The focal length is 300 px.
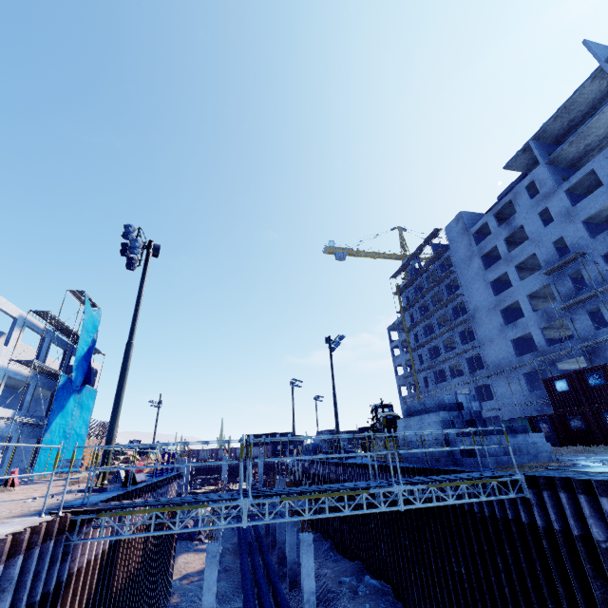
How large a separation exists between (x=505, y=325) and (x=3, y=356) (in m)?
49.2

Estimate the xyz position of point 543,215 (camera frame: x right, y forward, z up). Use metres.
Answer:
(27.94, 35.41, 10.35)

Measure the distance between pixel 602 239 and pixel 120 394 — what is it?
39.4 m

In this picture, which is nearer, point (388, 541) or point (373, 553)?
point (388, 541)

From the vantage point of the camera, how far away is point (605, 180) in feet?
91.4

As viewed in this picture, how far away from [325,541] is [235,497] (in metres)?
25.4

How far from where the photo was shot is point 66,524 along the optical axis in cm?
635

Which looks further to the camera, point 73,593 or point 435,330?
point 435,330

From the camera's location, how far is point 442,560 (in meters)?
12.2

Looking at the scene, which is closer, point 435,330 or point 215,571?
point 215,571

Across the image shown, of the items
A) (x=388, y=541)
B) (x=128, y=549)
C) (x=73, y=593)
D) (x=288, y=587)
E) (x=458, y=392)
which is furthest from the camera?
(x=458, y=392)

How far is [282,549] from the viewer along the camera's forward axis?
2427 cm

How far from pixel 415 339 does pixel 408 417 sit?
4112 centimetres

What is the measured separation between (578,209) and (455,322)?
18902mm

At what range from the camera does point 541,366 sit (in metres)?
32.9

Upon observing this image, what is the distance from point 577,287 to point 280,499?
3886 centimetres

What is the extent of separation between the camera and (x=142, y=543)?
12109 millimetres

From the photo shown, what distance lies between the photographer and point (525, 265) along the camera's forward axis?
37688mm

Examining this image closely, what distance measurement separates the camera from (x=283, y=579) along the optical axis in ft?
74.2

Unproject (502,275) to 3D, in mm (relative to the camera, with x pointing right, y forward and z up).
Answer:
(25146, 38594, 3678)

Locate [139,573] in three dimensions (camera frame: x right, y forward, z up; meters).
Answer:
(-6.54, 12.05, -10.68)

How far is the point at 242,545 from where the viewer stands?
2567 centimetres

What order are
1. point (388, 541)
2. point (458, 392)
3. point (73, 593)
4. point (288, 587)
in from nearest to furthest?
point (73, 593), point (388, 541), point (288, 587), point (458, 392)
